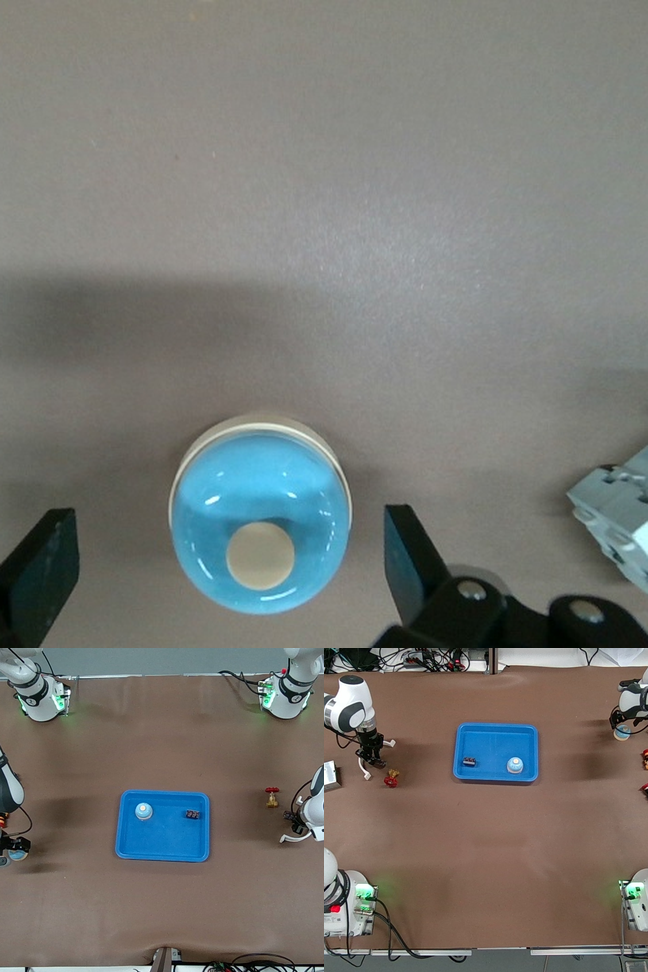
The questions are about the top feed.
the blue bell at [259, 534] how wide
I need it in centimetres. I'd say 5.7 centimetres.
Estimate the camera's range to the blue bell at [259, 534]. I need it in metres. Estimated at 0.149 metres.
